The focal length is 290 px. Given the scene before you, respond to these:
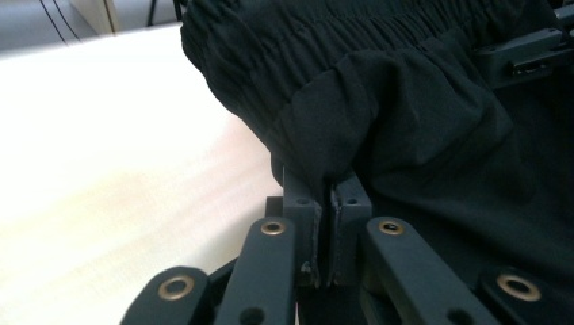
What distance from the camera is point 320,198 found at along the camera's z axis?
8.6 cm

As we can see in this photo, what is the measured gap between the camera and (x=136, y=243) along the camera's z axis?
0.20 m

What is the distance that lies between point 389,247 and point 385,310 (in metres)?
0.02

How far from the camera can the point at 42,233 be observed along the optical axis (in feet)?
0.63

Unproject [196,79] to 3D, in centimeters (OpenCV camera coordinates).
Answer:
(-10.1, -9.4, 33.4)

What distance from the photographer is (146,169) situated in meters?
0.24

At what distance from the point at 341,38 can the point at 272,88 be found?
0.03 m

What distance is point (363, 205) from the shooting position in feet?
0.25

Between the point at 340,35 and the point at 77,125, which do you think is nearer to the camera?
the point at 340,35

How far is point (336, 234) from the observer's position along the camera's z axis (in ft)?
0.26

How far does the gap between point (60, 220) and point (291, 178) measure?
0.19 meters

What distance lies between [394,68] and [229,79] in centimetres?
5.3

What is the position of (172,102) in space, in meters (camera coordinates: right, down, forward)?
(-0.116, -0.061, 0.300)

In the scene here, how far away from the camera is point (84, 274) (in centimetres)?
18.0

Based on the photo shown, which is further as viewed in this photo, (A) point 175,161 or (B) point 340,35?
(A) point 175,161

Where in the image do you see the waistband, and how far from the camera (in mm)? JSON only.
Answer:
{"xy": [352, 34], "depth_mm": 95}

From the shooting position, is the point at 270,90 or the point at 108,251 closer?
the point at 270,90

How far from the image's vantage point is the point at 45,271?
17.8cm
